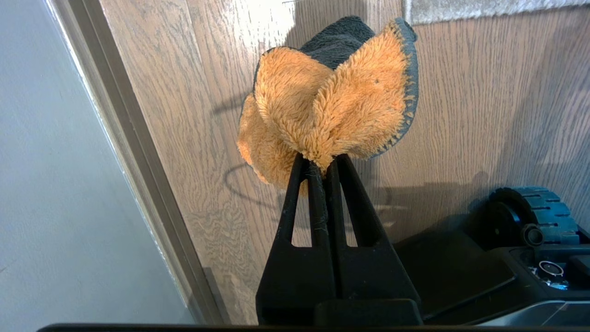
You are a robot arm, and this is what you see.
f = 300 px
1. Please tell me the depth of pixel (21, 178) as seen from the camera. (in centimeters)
30 centimeters.
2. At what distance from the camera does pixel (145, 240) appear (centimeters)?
49 centimeters.
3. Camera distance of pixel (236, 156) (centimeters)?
51 centimeters.
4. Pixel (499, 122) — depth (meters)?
0.47 meters.
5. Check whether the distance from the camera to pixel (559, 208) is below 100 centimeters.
Yes.
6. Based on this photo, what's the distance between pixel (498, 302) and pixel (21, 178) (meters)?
0.52 meters.
